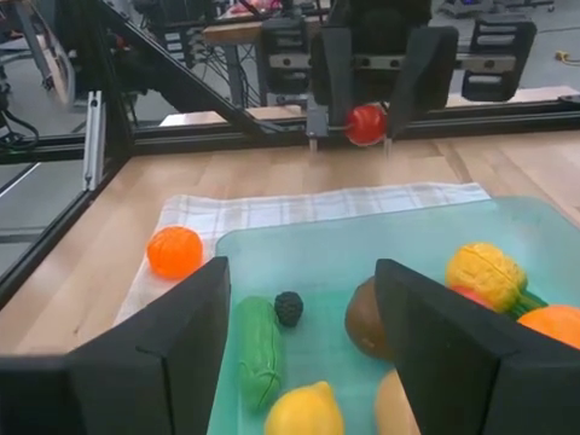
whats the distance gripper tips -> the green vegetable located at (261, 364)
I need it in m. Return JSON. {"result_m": 0.164}
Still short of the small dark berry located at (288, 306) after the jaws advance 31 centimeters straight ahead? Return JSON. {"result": false}
